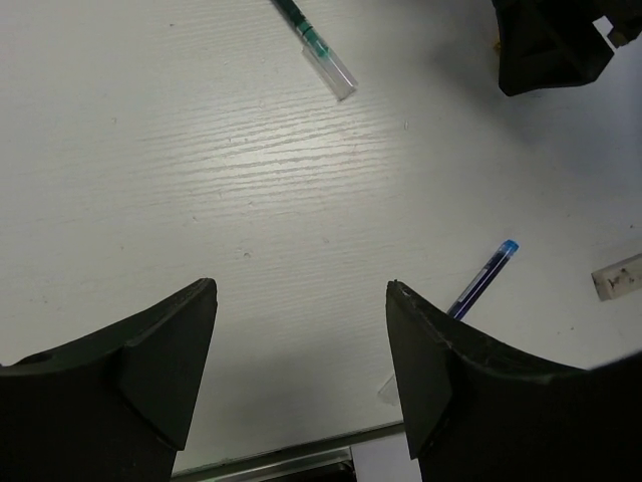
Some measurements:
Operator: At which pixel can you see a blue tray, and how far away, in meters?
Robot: no blue tray in view
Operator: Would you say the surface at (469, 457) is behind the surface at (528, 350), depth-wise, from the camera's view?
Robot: no
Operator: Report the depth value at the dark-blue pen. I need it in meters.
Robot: 0.274
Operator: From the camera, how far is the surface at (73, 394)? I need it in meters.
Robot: 0.064
